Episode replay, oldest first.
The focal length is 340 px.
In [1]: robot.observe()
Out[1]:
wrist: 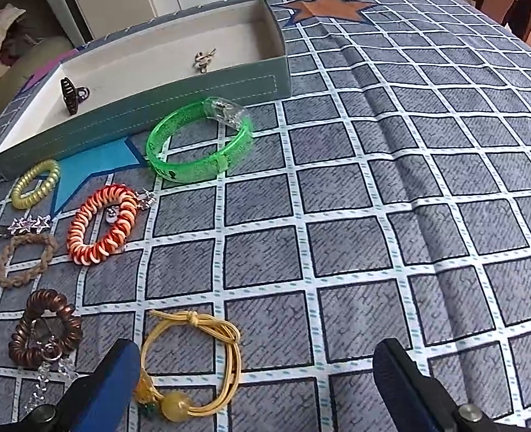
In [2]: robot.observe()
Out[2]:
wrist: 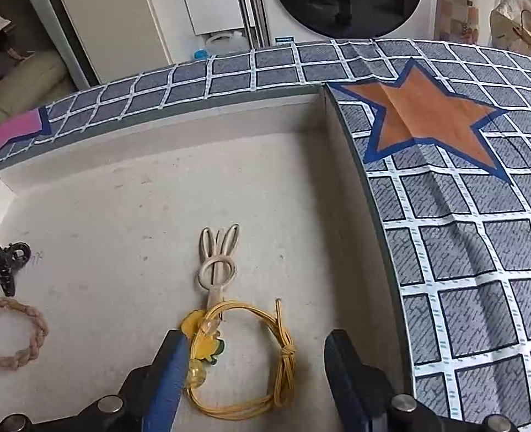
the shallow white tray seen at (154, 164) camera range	0.235 m
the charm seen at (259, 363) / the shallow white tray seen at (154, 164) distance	0.160 m
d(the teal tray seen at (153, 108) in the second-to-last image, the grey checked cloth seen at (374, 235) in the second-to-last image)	0.188 m
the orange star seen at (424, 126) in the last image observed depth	0.226 m
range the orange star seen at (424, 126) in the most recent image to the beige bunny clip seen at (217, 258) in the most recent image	0.177 m
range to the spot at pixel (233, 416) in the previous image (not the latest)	0.123 m
